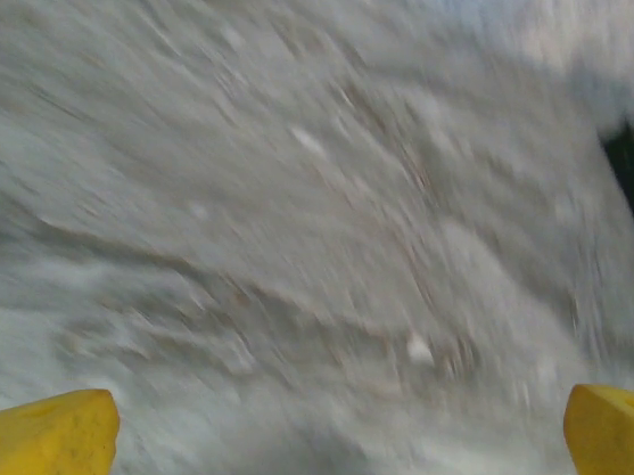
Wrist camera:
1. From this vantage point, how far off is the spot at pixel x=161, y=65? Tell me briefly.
Looking through the camera, the spot at pixel x=161, y=65 is about 32.5 centimetres away.
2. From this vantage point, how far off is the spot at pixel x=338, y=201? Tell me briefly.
Looking through the camera, the spot at pixel x=338, y=201 is about 34.5 centimetres away.
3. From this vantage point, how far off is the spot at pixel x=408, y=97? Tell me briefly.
Looking through the camera, the spot at pixel x=408, y=97 is about 44.7 centimetres away.
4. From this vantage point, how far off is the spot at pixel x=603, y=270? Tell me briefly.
Looking through the camera, the spot at pixel x=603, y=270 is about 47.4 centimetres away.
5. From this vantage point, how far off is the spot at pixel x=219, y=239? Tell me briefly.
Looking through the camera, the spot at pixel x=219, y=239 is about 28.6 centimetres away.
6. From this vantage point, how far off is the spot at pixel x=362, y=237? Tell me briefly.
Looking through the camera, the spot at pixel x=362, y=237 is about 34.0 centimetres away.
